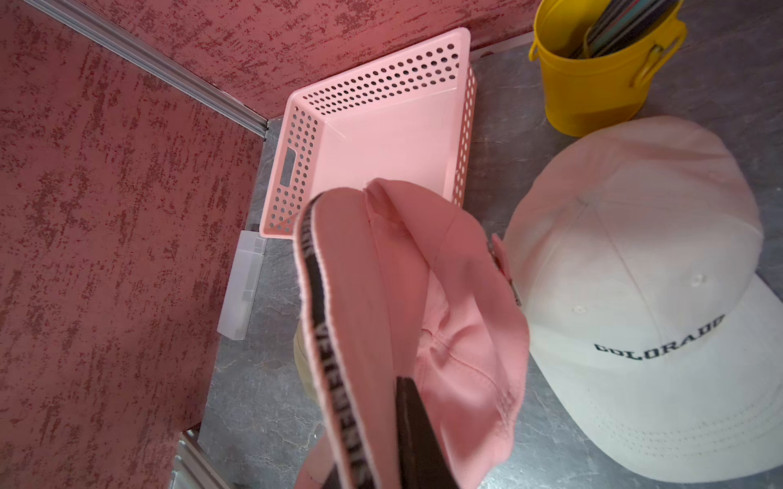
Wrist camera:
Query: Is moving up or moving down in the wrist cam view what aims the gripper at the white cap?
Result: up
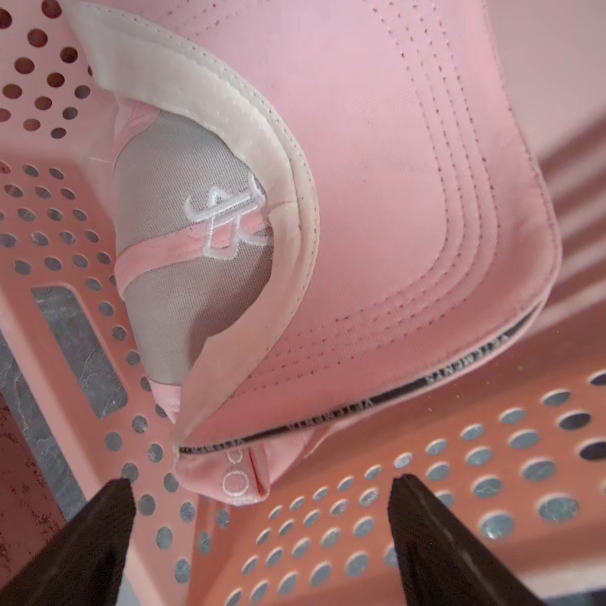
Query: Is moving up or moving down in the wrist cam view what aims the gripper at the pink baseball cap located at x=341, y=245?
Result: up
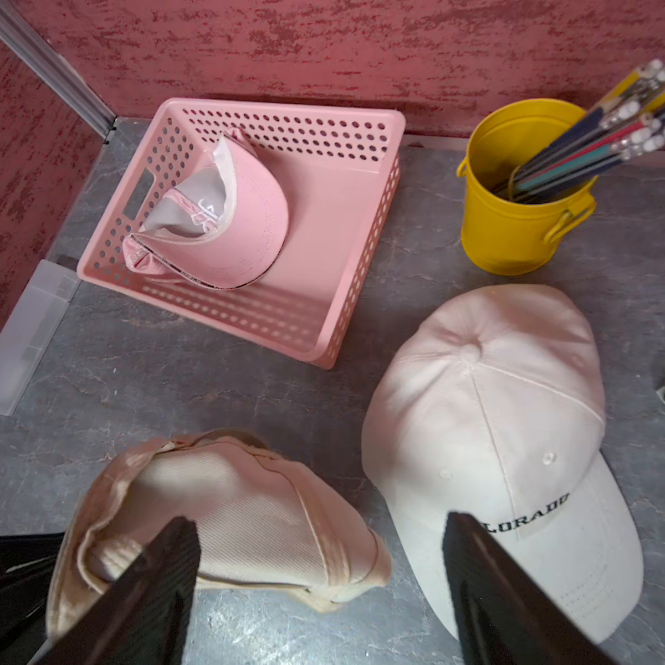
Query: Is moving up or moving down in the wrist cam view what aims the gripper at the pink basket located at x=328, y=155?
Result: up
